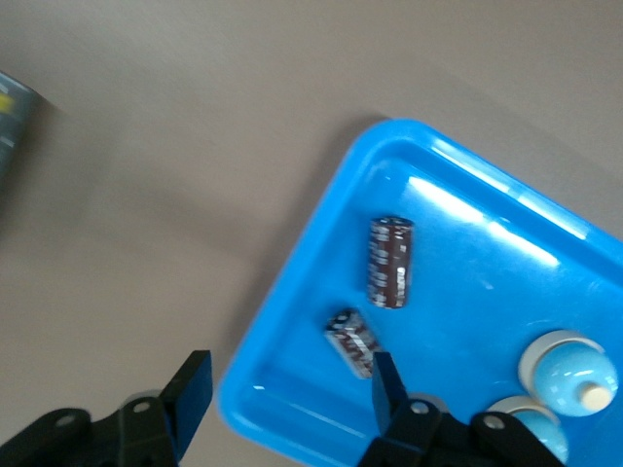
What distance separates the smaller capacitor at pixel 351,341 from the camera?
27.0 centimetres

What distance separates the surface at 409,389 from the camera?
31.5 centimetres

What distance separates the larger capacitor at pixel 389,262 from the camera?
26.1 centimetres

What distance separates the surface at 481,450 from the camera?
9.8 centimetres

What distance separates the surface at 608,219 from the camera?
28.3 centimetres

What distance separates the surface at 129,230 from the camera?
28.0 centimetres

